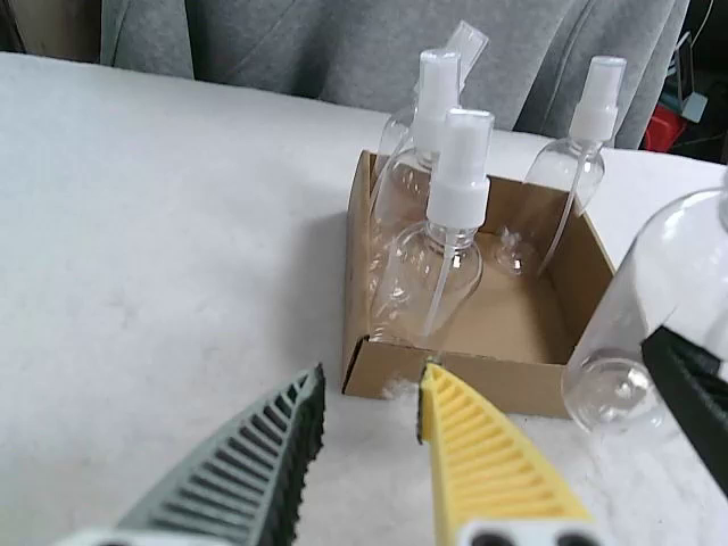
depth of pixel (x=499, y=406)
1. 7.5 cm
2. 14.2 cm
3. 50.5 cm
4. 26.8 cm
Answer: 4. 26.8 cm
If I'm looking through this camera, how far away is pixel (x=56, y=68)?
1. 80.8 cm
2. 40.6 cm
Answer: 2. 40.6 cm
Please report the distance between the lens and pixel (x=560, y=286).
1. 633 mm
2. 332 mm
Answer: 2. 332 mm
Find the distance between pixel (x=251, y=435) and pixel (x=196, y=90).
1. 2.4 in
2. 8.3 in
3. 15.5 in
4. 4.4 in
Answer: 3. 15.5 in
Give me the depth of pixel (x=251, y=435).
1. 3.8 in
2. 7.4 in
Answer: 1. 3.8 in
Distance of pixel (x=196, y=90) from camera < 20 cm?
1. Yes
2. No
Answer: 2. No
